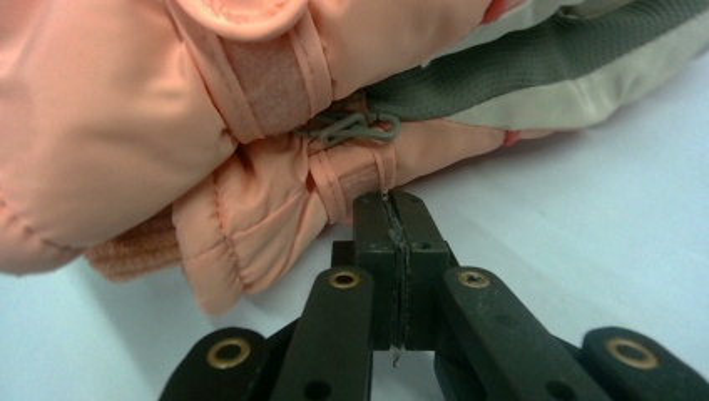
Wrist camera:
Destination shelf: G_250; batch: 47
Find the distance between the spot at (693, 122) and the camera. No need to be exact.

13 centimetres

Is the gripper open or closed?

Closed

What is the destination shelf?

G_250

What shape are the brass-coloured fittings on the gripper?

Round, like rings

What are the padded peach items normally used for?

They are worn on the hands to keep them warm.

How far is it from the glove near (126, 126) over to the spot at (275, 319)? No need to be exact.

7 centimetres

